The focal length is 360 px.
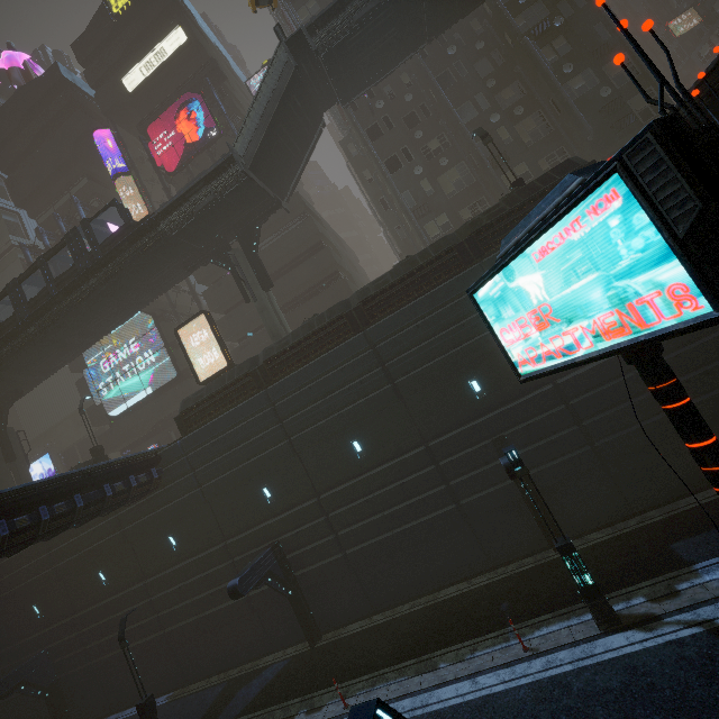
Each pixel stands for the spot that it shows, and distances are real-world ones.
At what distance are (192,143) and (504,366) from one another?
31.5m

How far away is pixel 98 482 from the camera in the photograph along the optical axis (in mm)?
16531

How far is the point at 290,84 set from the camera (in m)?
19.6

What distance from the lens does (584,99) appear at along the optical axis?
76.9ft

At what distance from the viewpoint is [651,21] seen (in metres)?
3.04

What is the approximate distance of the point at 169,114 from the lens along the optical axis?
3120cm

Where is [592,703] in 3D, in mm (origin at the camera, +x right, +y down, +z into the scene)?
(5491, 8111, 8469)

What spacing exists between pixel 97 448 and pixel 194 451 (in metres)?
10.7

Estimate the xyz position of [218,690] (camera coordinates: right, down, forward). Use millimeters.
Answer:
(-6857, 16091, 17484)

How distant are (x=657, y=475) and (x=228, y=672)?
22.3 m

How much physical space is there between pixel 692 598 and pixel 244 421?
705 inches

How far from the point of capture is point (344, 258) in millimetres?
33938

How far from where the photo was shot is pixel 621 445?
14180 mm

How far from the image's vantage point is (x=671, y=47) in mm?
52500

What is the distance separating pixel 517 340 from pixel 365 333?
41.9 feet

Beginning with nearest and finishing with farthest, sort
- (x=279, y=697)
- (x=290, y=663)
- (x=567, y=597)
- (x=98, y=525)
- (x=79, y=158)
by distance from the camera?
(x=567, y=597), (x=279, y=697), (x=290, y=663), (x=98, y=525), (x=79, y=158)

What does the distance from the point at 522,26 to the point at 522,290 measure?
31329mm

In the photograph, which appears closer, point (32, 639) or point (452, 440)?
point (452, 440)

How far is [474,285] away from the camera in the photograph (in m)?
5.02

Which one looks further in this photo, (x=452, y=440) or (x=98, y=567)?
(x=98, y=567)

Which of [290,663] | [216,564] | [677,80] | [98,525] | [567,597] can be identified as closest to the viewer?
[677,80]

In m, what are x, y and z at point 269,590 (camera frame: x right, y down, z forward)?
(-4.58, 11.68, 18.19)

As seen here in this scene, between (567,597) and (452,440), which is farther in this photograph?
(452,440)
